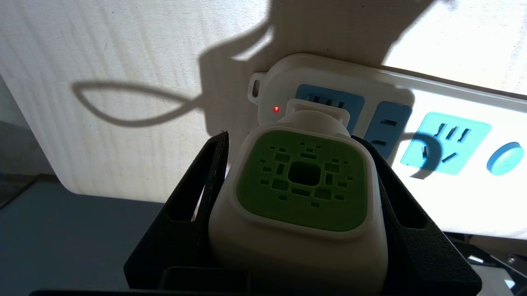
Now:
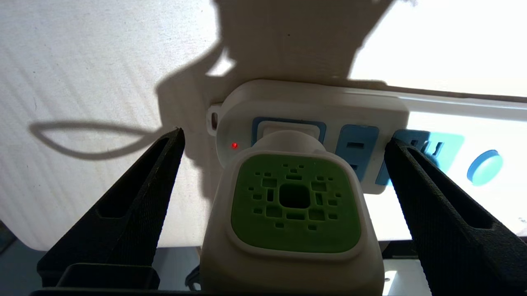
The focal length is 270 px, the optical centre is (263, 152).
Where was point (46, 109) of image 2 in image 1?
[114, 50]
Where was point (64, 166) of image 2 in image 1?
[113, 113]
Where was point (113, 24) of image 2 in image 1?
out of view
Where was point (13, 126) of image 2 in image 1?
[77, 64]
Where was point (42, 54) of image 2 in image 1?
out of view
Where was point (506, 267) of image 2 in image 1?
on the gripper
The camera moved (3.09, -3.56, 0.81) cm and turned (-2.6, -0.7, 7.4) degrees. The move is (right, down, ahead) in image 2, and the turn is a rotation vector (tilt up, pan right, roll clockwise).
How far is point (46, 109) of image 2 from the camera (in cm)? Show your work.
Same point in image 1: (114, 50)
Lens distortion: small
Corrected for the turn = (114, 50) rotated by (2.6, 0.7, -7.4) degrees = (103, 57)
Disparity in x = 103 − 46 = 57 px
Pixels from centre = 103 − 263 = -160 px
Depth = (focal length × move right − pixels from centre × move ahead) / disparity = (270 × 3.09 − (-160) × 0.81) / 57 = (834.3 − (-129.6)) / 57 = 963.9 / 57 = 16.9 cm
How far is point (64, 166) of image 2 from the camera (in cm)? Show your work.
Same point in image 1: (113, 113)
Lens distortion: small
Corrected for the turn = (113, 113) rotated by (2.6, 0.7, -7.4) degrees = (112, 120)
Disparity in x = 112 − 64 = 48 px
Pixels from centre = 112 − 263 = -151 px
Depth = (focal length × move right − pixels from centre × move ahead) / disparity = (270 × 3.09 − (-151) × 0.81) / 48 = (834.3 − (-122.31)) / 48 = 956.61 / 48 = 19.9 cm
